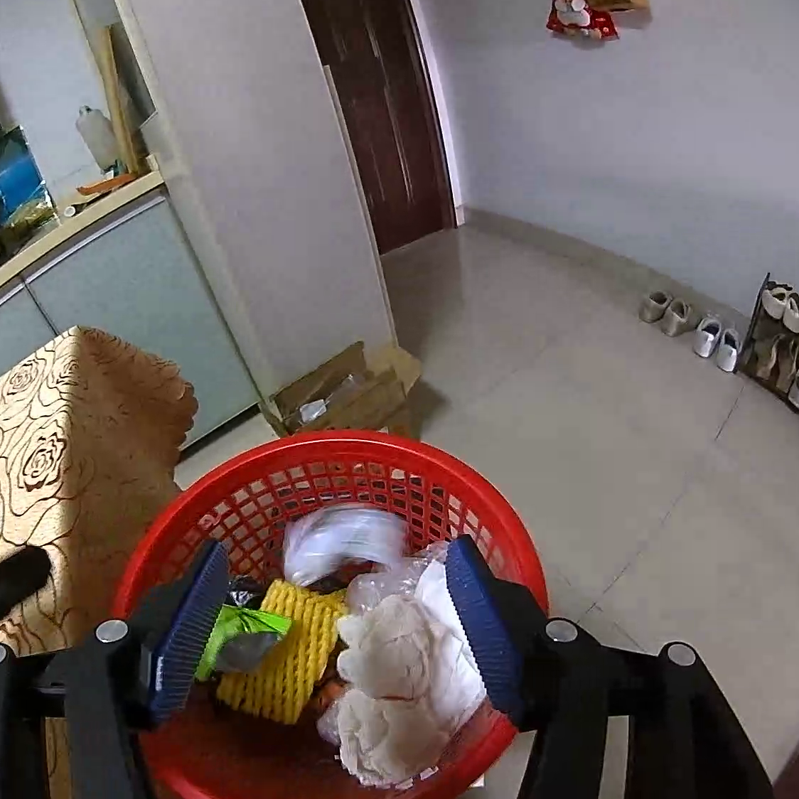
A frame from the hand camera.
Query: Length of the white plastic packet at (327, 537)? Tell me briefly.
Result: My estimate is 3.0 inches.
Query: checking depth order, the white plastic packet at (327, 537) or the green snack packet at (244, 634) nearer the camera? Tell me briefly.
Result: The green snack packet, it seems.
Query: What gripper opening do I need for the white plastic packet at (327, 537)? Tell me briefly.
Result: It's about 1.4 inches across.
